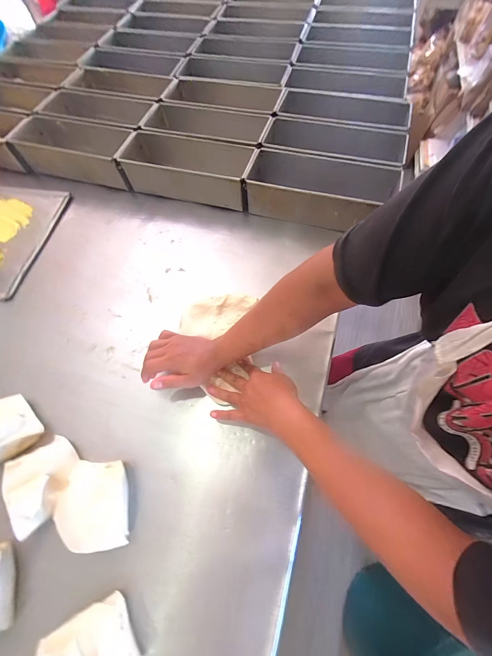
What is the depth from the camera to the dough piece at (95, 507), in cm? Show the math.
Edges: (88, 461), (88, 554)
Real size across the view ≈ 13.6 cm
Apparent size = 554 - 461 = 93 px
Focal length ≈ 260 px
Depth = focal length · real size / apparent size = 260 · 13.6 / 93 = 38.0 cm
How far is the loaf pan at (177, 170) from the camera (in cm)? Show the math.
Edges: (120, 156), (242, 178)
Real size across the view ≈ 30.6 cm
Apparent size = √((242 - 120)² + (178 - 156)²) = 124 px
Depth = focal length · real size / apparent size = 260 · 30.6 / 124 = 64.2 cm
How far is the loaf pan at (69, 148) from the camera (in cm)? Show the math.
Edges: (10, 141), (114, 161)
Real size across the view ≈ 28.1 cm
Apparent size = √((114 - 10)² + (161 - 141)²) = 106 px
Depth = focal length · real size / apparent size = 260 · 28.1 / 106 = 68.9 cm
